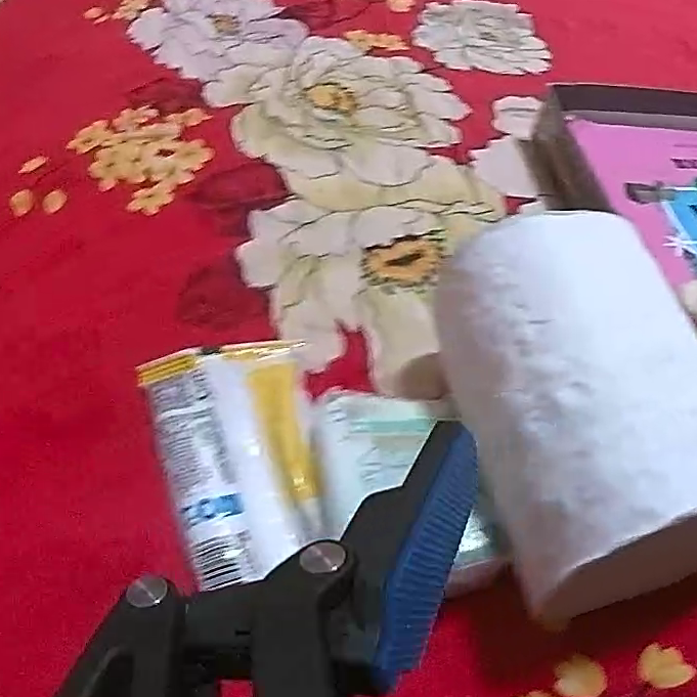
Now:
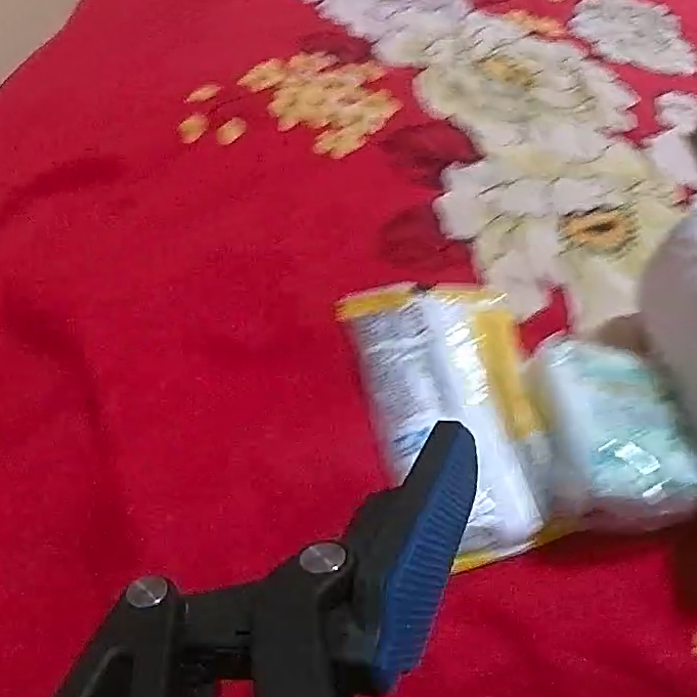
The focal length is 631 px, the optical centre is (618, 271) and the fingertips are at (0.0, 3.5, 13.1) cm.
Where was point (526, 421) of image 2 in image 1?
[304, 485]
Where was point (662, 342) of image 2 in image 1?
[454, 385]
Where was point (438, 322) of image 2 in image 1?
[222, 384]
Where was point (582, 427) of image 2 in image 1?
[346, 492]
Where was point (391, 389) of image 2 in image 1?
[178, 458]
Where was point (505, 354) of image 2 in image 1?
[288, 412]
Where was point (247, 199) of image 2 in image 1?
[62, 270]
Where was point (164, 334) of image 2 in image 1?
out of view
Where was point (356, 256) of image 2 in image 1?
[155, 319]
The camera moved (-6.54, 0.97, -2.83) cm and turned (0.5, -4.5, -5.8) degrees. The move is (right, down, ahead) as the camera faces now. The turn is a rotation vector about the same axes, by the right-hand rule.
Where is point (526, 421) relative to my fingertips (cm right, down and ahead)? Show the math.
Same point in image 1: (304, 485)
Lens distortion: too large to triangulate
Depth ~ 22.1 cm
Right of the camera ~ -3.3 cm
Down from the camera ~ 5.4 cm
From the fingertips = (right, down, depth) - fingertips = (-3.3, 5.4, 22.1) - (0.0, 3.5, 13.1) = (-3.3, 1.9, 9.0) cm
Is that point where the fingertips would close? no
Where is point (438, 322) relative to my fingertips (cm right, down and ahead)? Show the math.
Same point in image 1: (222, 384)
Lens distortion: too large to triangulate
Depth ~ 23.6 cm
Right of the camera ~ -7.0 cm
Down from the camera ~ 2.0 cm
From the fingertips = (right, down, depth) - fingertips = (-7.0, 2.0, 23.6) - (0.0, 3.5, 13.1) = (-7.0, -1.5, 10.5) cm
Is that point where the fingertips would close? no
